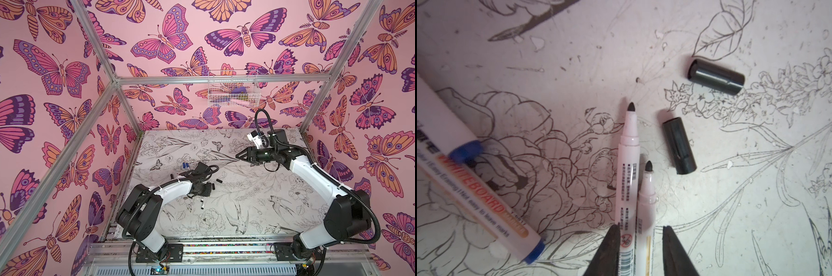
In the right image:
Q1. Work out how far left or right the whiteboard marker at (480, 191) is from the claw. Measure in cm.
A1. left: 8.6cm

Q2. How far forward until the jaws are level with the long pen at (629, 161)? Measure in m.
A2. 0.021m

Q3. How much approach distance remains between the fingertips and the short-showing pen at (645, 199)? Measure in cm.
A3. 1.7cm

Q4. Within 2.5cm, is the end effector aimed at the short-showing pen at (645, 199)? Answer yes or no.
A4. yes

